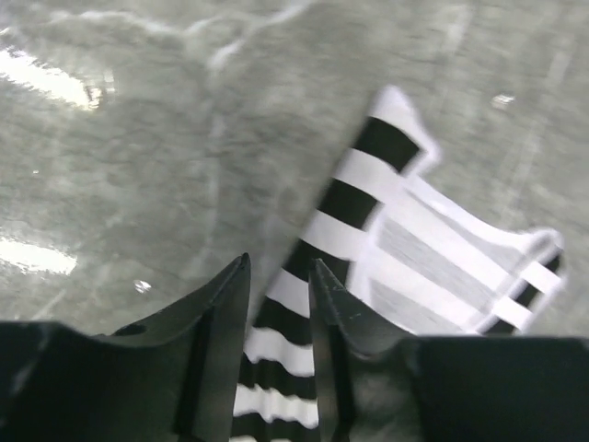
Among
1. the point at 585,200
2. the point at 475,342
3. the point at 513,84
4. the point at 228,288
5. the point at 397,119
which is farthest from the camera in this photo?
the point at 585,200

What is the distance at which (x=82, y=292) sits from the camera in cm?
17.1

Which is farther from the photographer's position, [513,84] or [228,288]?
[513,84]

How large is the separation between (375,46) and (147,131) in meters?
0.13

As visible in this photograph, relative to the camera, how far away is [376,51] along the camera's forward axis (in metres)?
0.20

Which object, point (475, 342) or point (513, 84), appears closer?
point (475, 342)

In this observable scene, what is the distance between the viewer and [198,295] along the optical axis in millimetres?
100

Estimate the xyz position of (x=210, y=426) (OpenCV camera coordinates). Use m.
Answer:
(-0.019, 0.045, 0.080)

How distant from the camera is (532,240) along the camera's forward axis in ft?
0.96

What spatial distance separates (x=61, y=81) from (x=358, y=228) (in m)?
0.16

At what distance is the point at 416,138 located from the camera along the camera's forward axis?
0.22m

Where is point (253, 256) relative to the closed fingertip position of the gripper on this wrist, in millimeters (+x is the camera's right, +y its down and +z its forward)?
(-16, 1, 52)

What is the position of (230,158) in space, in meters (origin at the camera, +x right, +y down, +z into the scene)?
(-0.032, -0.033, 0.182)

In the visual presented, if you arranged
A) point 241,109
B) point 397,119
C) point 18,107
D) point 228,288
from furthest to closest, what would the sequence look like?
point 397,119
point 241,109
point 18,107
point 228,288

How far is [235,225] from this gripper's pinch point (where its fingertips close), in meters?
0.05

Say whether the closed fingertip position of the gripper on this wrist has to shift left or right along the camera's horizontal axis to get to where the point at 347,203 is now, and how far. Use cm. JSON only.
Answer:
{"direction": "right", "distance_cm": 3.7}

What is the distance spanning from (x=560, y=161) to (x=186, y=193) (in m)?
0.28

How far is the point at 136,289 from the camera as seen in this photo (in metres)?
0.18

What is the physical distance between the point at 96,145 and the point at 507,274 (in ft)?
1.00

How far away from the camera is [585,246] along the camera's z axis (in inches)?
12.85

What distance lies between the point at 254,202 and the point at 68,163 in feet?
0.29

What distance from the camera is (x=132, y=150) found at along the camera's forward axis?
164mm

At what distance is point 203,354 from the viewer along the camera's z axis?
0.07 m

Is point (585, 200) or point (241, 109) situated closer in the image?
point (241, 109)

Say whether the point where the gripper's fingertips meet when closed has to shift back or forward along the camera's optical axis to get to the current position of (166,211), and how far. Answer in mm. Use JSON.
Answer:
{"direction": "forward", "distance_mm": 27}

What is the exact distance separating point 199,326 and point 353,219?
0.15 m

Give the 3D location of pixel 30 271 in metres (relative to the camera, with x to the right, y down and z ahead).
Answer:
(-0.118, 0.022, 0.161)
